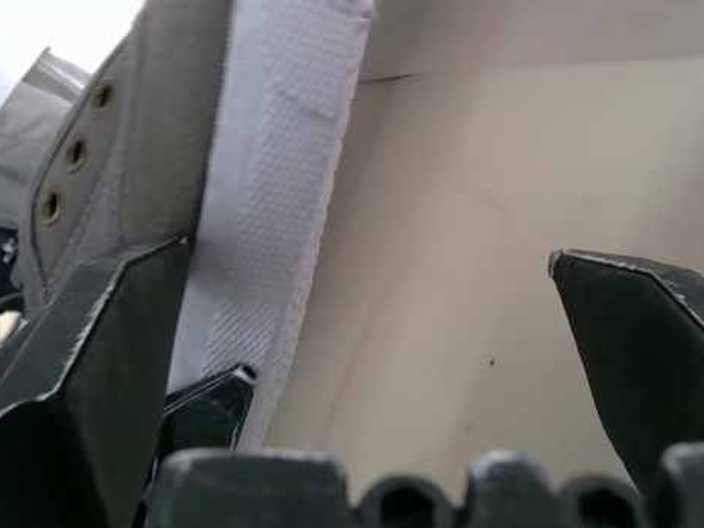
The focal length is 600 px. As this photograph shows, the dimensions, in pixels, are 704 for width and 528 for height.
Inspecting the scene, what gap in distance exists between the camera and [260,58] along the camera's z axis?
0.093 m

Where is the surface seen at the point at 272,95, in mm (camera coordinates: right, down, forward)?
(-12, -27, 94)

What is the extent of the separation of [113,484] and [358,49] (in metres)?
0.070

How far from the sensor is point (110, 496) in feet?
0.217

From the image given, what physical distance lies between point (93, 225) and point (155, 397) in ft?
0.152

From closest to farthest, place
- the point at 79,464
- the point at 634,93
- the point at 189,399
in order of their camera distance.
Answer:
1. the point at 79,464
2. the point at 189,399
3. the point at 634,93

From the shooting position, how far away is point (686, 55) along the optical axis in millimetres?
275

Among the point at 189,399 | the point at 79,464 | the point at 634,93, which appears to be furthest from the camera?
the point at 634,93

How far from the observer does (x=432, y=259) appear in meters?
0.344

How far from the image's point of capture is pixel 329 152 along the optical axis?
98 millimetres

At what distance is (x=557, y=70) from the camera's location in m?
0.329

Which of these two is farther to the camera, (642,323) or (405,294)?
(405,294)

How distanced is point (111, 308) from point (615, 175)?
261 mm

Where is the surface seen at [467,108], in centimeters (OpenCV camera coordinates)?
(7.2, -9.6, 37.0)

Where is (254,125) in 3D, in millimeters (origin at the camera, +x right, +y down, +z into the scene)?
(-16, -22, 96)

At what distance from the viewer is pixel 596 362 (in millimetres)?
95

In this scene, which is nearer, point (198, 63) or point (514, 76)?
point (198, 63)

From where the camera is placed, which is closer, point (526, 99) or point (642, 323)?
point (642, 323)

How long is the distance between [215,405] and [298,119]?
53 mm

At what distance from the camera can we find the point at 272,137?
9.6 cm

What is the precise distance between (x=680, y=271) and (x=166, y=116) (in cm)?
8.4

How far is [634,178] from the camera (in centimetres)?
27.1
